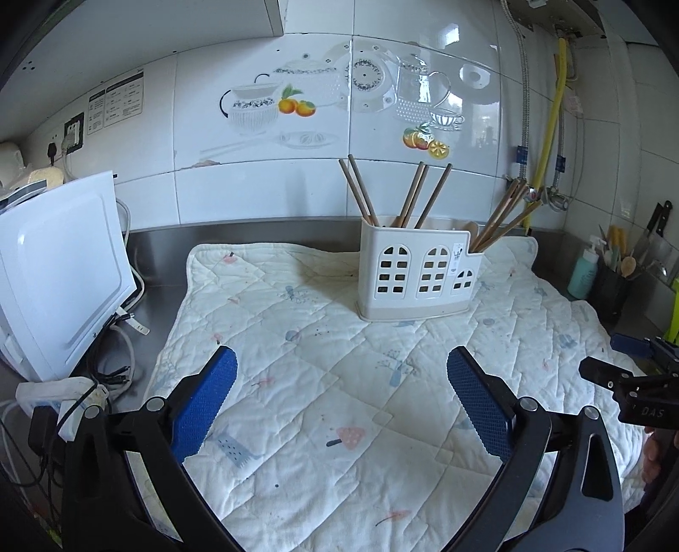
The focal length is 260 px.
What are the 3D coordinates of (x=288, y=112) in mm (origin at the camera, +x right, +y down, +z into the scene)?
(-93, -279, 382)

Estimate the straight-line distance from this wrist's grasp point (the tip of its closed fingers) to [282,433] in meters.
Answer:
0.152

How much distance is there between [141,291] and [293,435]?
437mm

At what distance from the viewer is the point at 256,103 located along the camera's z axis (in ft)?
1.198

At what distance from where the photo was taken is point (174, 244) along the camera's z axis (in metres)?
0.440

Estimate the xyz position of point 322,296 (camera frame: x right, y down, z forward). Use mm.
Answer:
(-33, 37, 437)

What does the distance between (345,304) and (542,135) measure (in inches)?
24.89

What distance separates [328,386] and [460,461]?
0.162 metres

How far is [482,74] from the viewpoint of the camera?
1.216ft

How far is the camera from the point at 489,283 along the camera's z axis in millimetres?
500

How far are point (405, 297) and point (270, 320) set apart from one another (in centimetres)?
20.0

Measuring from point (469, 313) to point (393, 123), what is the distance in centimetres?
36.2

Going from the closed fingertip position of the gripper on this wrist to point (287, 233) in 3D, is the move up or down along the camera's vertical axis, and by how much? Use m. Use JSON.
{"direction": "up", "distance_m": 0.108}

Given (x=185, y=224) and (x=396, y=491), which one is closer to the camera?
(x=396, y=491)

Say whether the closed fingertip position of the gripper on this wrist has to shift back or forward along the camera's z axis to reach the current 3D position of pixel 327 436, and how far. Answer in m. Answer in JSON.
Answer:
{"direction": "forward", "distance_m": 0.081}

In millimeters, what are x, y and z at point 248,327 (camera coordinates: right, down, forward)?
(-134, 76, 353)

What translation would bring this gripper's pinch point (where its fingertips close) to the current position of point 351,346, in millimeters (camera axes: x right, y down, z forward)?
(12, 58, 199)

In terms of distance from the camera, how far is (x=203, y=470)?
0.521 feet

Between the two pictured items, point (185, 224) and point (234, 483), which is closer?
point (234, 483)

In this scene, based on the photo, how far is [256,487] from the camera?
15.6 centimetres

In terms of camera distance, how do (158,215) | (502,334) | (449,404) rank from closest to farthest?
(449,404), (502,334), (158,215)

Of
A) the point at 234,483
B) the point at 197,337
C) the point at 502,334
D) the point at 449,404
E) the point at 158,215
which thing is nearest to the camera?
the point at 234,483

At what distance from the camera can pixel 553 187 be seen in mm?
464

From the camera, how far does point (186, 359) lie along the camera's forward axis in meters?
0.281

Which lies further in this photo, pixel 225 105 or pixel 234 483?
pixel 225 105

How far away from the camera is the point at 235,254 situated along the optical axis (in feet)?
1.458

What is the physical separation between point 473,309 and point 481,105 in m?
0.418
